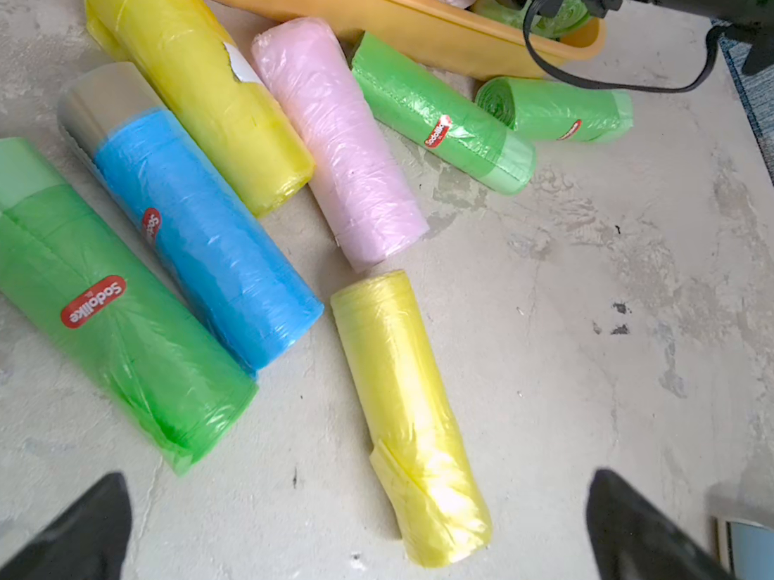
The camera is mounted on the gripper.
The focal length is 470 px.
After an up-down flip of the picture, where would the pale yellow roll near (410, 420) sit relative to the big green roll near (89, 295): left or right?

right

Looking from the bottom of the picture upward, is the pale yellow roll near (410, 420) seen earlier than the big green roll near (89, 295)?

yes

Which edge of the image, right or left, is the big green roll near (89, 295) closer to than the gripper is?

left

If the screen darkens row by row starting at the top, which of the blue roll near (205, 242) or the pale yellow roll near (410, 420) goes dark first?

the blue roll

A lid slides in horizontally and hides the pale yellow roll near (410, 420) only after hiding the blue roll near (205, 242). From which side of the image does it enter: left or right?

left

